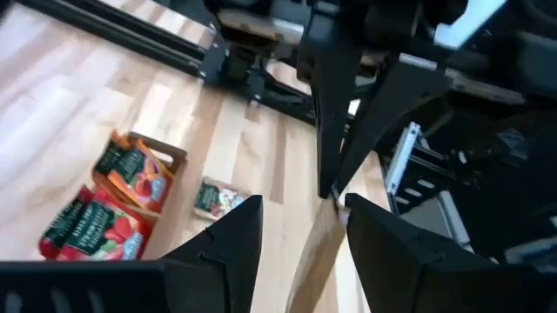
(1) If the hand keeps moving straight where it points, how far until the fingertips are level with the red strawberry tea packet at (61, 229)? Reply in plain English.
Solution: The along-axis distance from the fingertips to the red strawberry tea packet at (61, 229) works out to 10.2 centimetres.
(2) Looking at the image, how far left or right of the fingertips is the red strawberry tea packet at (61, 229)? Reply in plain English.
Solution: Lining my fingers up with the red strawberry tea packet at (61, 229) takes a sideways move of 19.3 centimetres to the left.
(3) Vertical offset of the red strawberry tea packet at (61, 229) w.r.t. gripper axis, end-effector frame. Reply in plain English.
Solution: In the gripper's frame, the red strawberry tea packet at (61, 229) sits relative to its pointing line, up or down, at 7.9 centimetres down.
